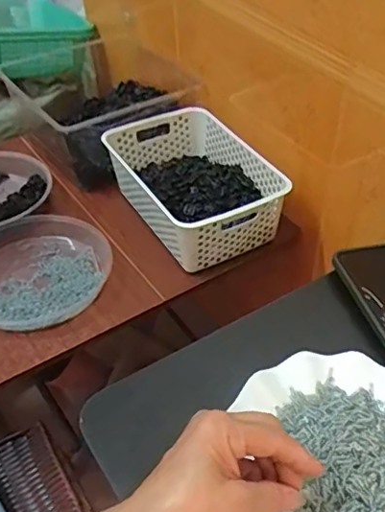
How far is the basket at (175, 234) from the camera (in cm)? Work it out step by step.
Endpoints: (149, 117), (256, 248)
True size ≈ 29.1 cm
Size in pixels = √((256 − 149)² + (248 − 117)²) = 169 px
Focal length ≈ 540 px
Distance from the camera = focal length × true size ÷ size in pixels = 540 × 29.1 ÷ 169 = 93.0 cm
